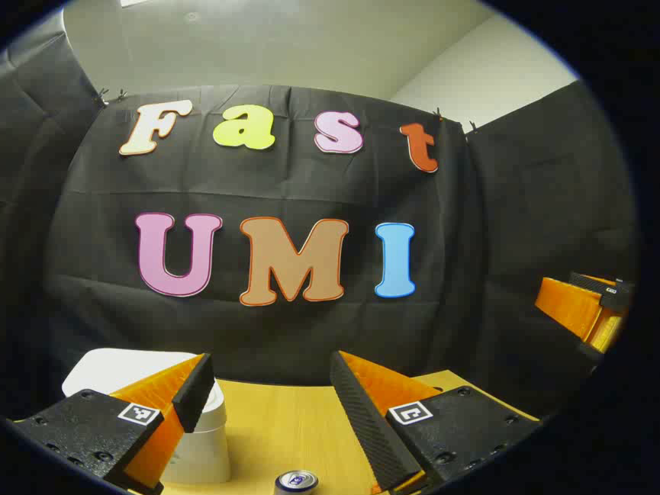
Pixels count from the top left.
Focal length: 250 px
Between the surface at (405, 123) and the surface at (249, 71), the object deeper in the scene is the surface at (249, 71).
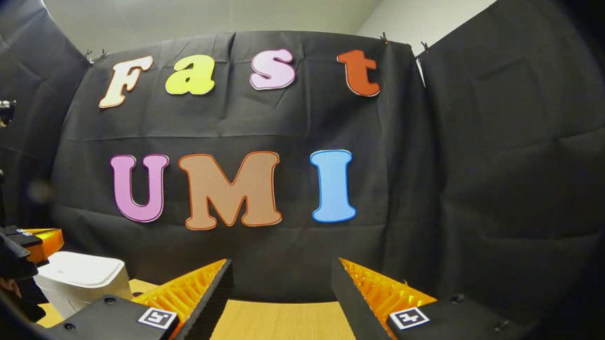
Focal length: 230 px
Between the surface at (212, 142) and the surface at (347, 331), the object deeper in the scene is the surface at (212, 142).
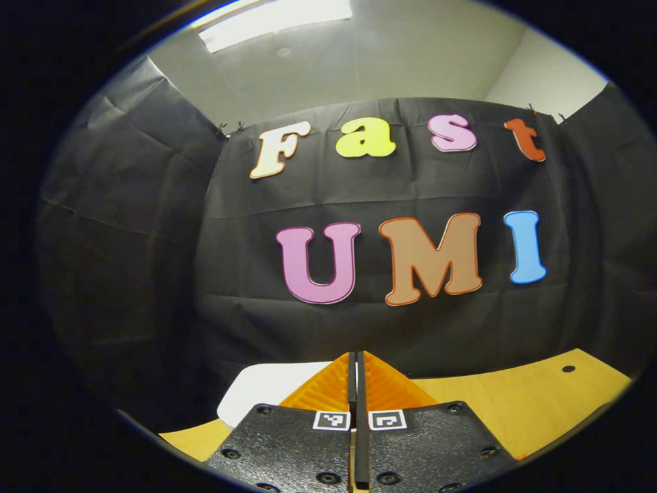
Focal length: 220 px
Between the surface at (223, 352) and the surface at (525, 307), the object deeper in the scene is the surface at (223, 352).
